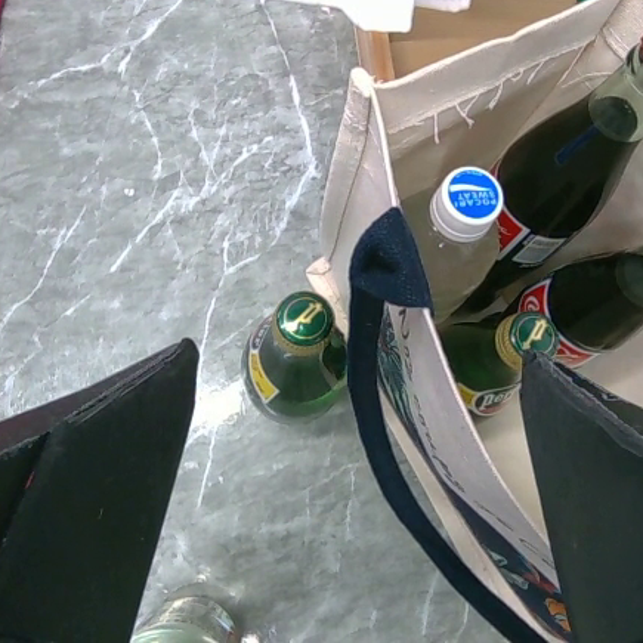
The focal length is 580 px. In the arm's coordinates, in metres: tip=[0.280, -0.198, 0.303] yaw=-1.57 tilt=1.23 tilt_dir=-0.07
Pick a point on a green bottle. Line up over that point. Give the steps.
Green bottle: at (294, 358)
Going straight down, the gripper lands at: (289, 448)
Gap right in the image ≈ -0.009 m
Gap up in the image ≈ 0.029 m
Image right, in the arm's axes = (cos(yaw), sin(yaw)) = (cos(-1.57), sin(-1.57)) = (0.001, -1.000)
Image up, in the arm's axes = (-sin(yaw), cos(yaw)) = (1.000, 0.001)
Move = gap right × image right + gap up × image up = -0.009 × (0.001, -1.000) + 0.029 × (1.000, 0.001) = (0.029, 0.009) m
New position = tip + move = (0.280, -0.198) + (0.029, 0.009) = (0.309, -0.189) m
Length of the move = √(0.029² + 0.009²) = 0.030 m
Lined up before the move (within 0.02 m)? 0.030 ≥ 0.02, so no
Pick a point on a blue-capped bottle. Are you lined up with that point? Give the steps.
Blue-capped bottle: at (467, 206)
Going straight down, the gripper lands at: (289, 448)
Gap right in the image ≈ 0.061 m
Gap up in the image ≈ 0.093 m
Image right, in the arm's axes = (cos(yaw), sin(yaw)) = (cos(-1.57), sin(-1.57)) = (0.001, -1.000)
Image up, in the arm's axes = (-sin(yaw), cos(yaw)) = (1.000, 0.001)
Move = gap right × image right + gap up × image up = 0.061 × (0.001, -1.000) + 0.093 × (1.000, 0.001) = (0.093, -0.061) m
New position = tip + move = (0.280, -0.198) + (0.093, -0.061) = (0.373, -0.259) m
Length of the move = √(0.093² + (-0.061)²) = 0.111 m
Lined up (within 0.02 m)? 0.111 ≥ 0.02, so no
